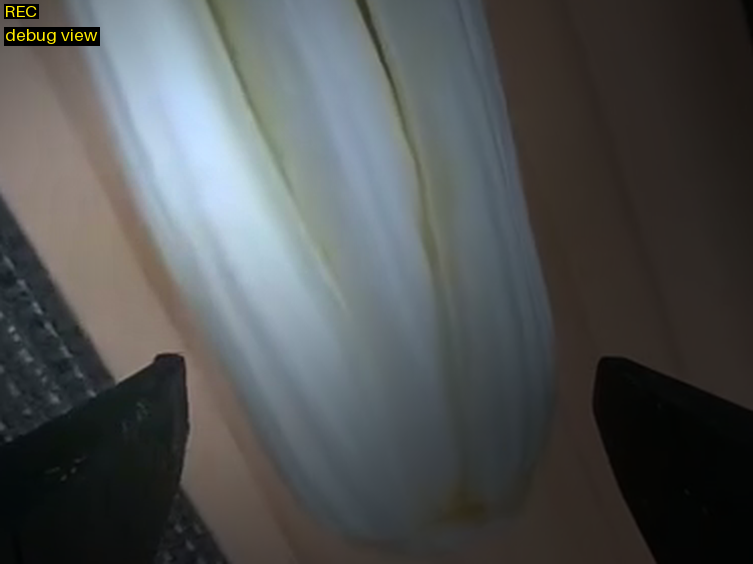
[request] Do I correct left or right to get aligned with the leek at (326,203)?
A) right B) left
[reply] B
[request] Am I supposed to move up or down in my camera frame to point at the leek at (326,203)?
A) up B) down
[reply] A
